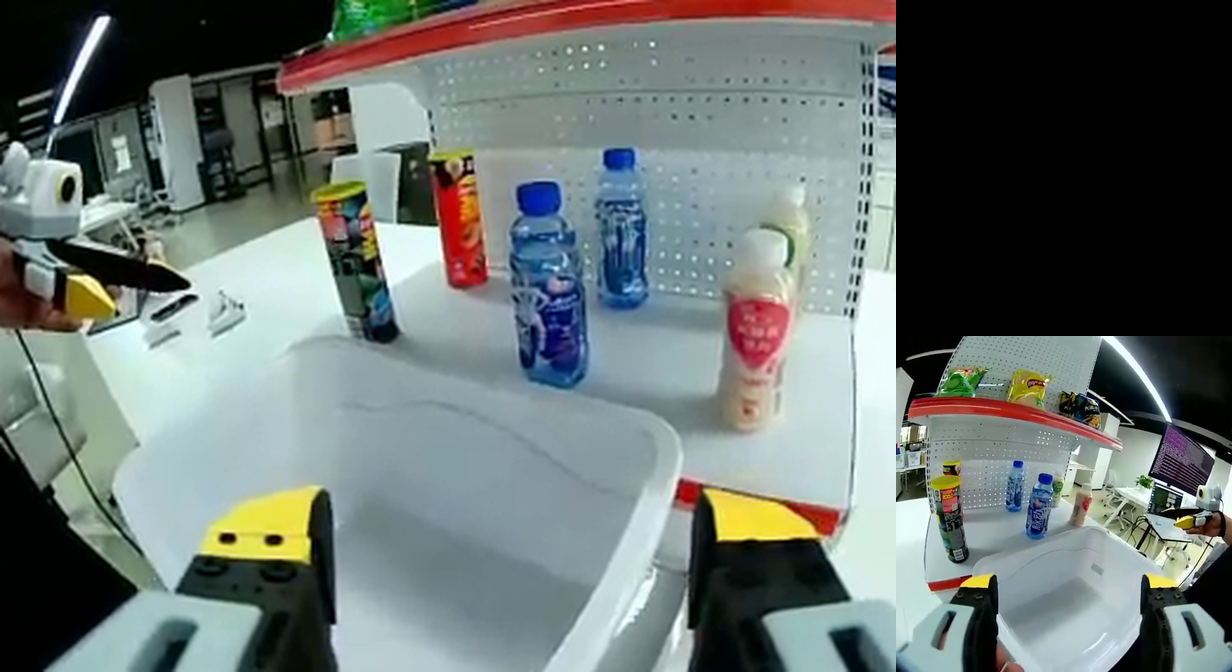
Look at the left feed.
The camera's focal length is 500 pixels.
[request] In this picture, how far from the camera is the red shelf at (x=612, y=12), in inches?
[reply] 11.0
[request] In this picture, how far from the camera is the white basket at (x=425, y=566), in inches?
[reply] 20.4
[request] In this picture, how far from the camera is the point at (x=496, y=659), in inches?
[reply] 15.9
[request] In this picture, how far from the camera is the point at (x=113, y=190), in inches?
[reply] 224.7
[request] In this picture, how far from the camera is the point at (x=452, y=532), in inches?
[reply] 21.3
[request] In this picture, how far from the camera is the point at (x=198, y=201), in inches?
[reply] 259.8
